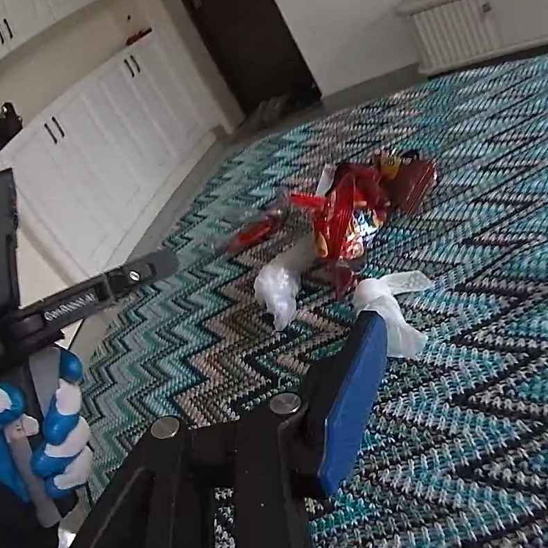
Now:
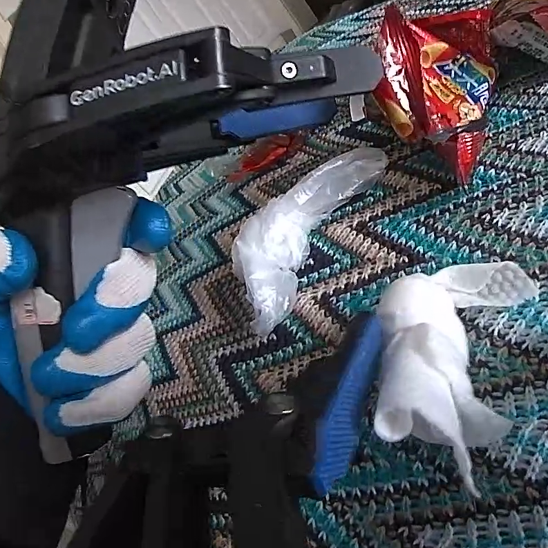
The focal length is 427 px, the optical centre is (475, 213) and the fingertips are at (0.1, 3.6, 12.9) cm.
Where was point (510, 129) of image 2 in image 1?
[405, 244]
